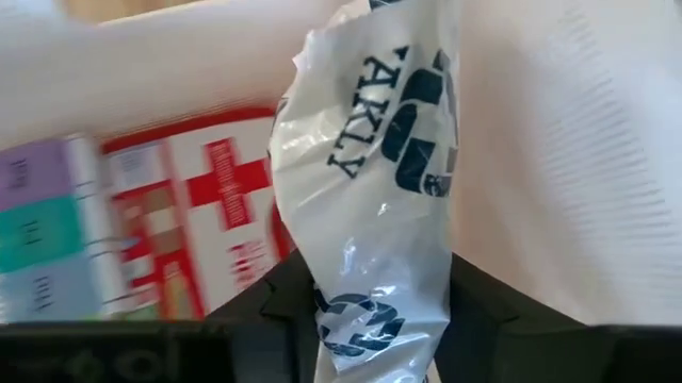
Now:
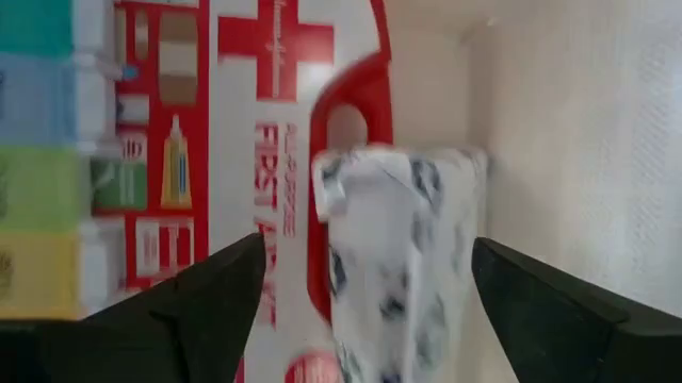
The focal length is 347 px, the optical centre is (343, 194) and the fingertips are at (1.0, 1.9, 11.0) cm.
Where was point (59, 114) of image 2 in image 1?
[87, 290]
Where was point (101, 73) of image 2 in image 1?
[110, 252]
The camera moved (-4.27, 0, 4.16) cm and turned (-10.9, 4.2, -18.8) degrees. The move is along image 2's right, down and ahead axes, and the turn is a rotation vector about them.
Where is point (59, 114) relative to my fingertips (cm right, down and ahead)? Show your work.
Match in image 1: (87, 290)
Lens distortion: small
With the camera's turn undone = (87, 290) rotated by (10.9, -4.2, 18.8) degrees = (41, 132)
Shift in x = 41 - 59 = -18 px
Pixels from centre = 41 - 343 = -302 px
Depth = (focal length * move right - pixels from centre * move ahead) / shift = (347 * (-4.27) - (-302) * 4.16) / (-18) = (-1481.69 - (-1256.32)) / (-18) = -225.37 / (-18) = 12.5 cm
Right of the camera: about -10.5 cm
Down from the camera: about -3.0 cm
Offset = (right, down, depth) - fingertips = (-10.5, -3.0, 12.5) - (1.0, 1.9, 11.0) = (-11.5, -4.9, 1.5) cm
Between the fingers? no
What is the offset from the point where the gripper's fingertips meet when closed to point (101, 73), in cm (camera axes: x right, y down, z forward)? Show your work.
Match in image 1: (110, 252)
Lens distortion: small
With the camera's turn undone = (110, 252) rotated by (10.9, -4.2, 18.8) degrees = (74, 101)
Shift in y = 101 - 73 = 28 px
Pixels from centre = 101 - 194 = -93 px
Depth = (focal length * move down - pixels from centre * move ahead) / shift = (347 * 0 - (-93) * 4.16) / 28 = (0 - (-386.88)) / 28 = 386.88 / 28 = 13.8 cm
Right of the camera: about -9.8 cm
Down from the camera: about -4.9 cm
Offset = (right, down, depth) - fingertips = (-9.8, -4.9, 13.8) - (1.0, 1.9, 11.0) = (-10.8, -6.8, 2.8) cm
Between the fingers? no
